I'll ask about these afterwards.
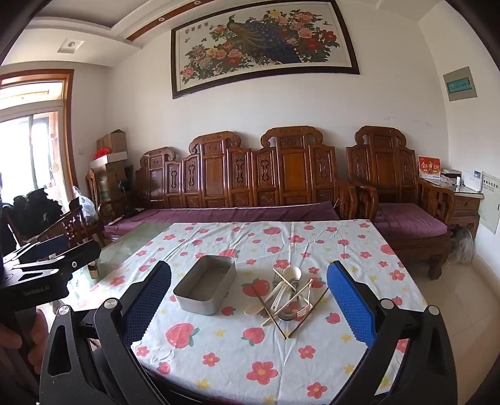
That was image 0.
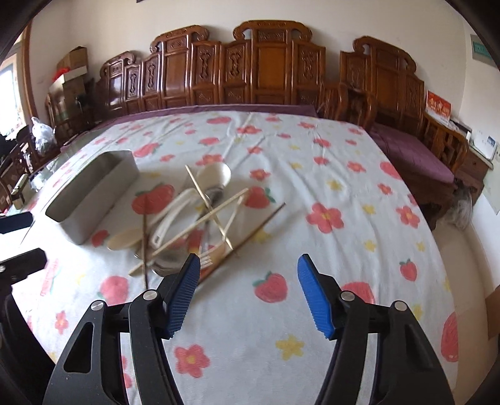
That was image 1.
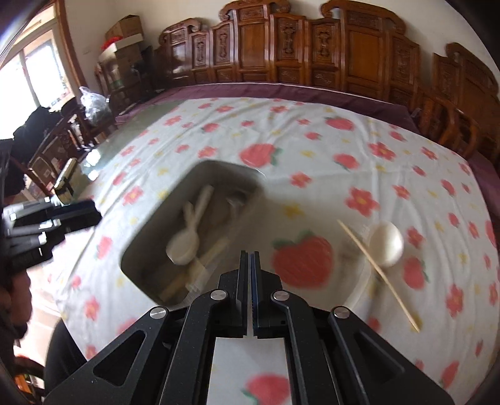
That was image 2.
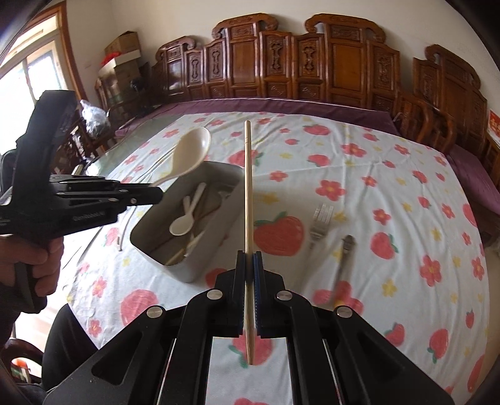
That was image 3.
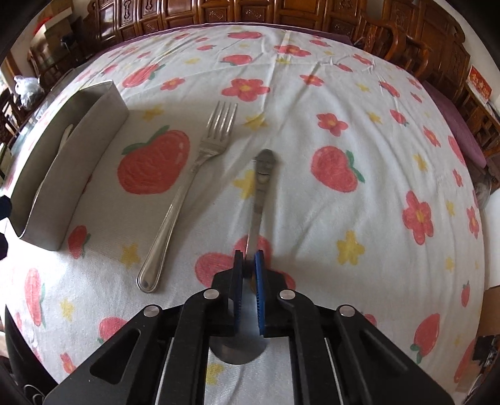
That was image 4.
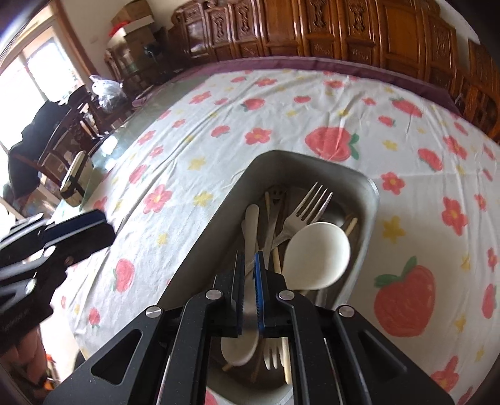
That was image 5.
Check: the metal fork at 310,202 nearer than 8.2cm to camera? No
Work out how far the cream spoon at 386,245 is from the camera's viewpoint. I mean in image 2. The distance from the camera to the cream spoon at 386,245 is 21cm.
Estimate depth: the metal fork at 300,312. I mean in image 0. The picture puts the metal fork at 300,312 at a depth of 40cm.
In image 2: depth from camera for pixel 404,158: Seen from the camera, pixel 404,158 lies at a depth of 32cm.
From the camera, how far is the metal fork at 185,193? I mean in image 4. The metal fork at 185,193 has a depth from the camera of 15cm.
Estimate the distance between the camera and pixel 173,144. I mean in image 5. In camera coordinates, pixel 173,144 has a depth of 35cm.
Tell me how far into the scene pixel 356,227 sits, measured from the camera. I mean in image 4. As far as I can tell, pixel 356,227 is 14cm from the camera.
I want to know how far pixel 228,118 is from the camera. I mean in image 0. Measured from the camera, pixel 228,118 is 161cm away.
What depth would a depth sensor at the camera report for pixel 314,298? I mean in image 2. Pixel 314,298 has a depth from the camera of 20cm.
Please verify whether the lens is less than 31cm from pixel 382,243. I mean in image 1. Yes
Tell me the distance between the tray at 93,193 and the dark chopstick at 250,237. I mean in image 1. The estimated distance from the dark chopstick at 250,237 to the tray at 93,193 is 26cm.
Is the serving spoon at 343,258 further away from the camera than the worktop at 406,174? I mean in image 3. No
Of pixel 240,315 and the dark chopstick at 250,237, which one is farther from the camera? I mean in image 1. Between pixel 240,315 and the dark chopstick at 250,237, the one that lies farther from the camera is the dark chopstick at 250,237.
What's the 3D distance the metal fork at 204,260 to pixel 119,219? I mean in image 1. Taking depth into account, the metal fork at 204,260 and pixel 119,219 are 17cm apart.
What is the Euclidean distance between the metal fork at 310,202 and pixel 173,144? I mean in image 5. distance from the metal fork at 310,202 to pixel 173,144 is roughly 29cm
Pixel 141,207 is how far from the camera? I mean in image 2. Pixel 141,207 appears at a camera distance of 33cm.
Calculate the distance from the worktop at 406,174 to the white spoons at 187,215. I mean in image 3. The actual distance between the worktop at 406,174 and the white spoons at 187,215 is close to 49cm.
